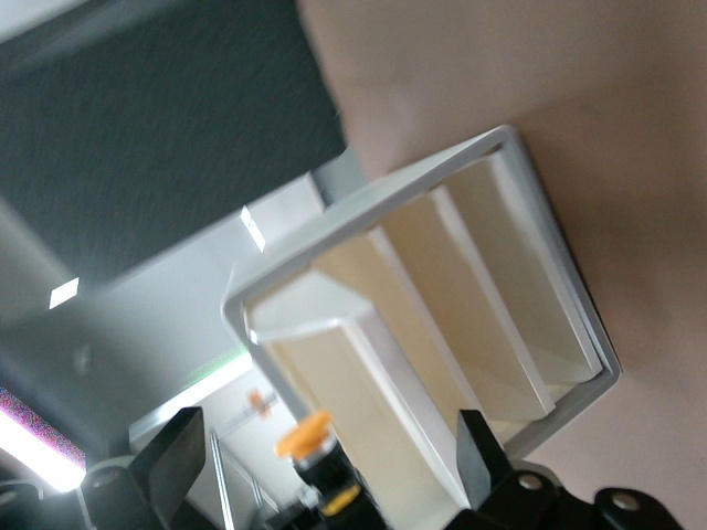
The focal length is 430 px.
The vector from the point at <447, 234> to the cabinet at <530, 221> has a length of 8 cm.
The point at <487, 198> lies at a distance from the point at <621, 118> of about 15 cm.
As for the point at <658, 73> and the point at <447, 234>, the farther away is the point at <447, 234>.
